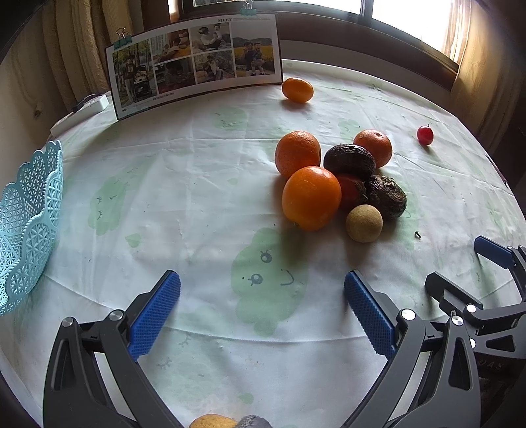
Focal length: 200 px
1. width check, the mandarin at (x=311, y=198) vs 18 mm: is it wider
True or false?
True.
2. Say the depth of the small red fruit at (x=424, y=134).
204 mm.
